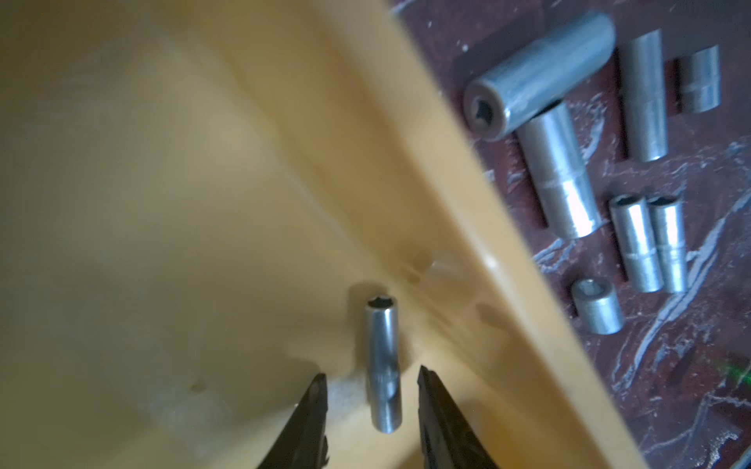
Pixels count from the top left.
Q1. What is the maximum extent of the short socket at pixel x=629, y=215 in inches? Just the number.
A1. 1.9

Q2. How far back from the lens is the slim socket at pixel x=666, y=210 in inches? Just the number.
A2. 4.8

